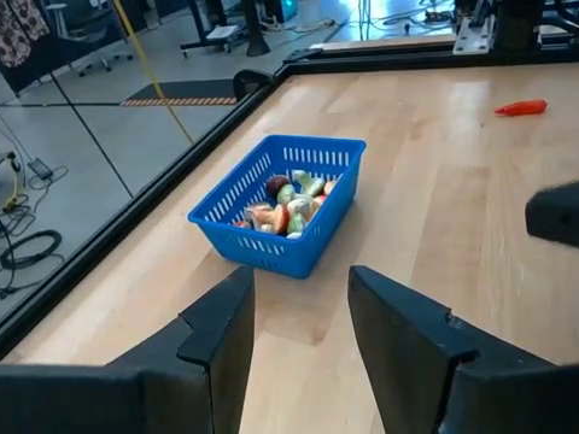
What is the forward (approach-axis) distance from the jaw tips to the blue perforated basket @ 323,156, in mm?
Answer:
305 millimeters
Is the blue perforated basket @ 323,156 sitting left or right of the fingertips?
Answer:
Right
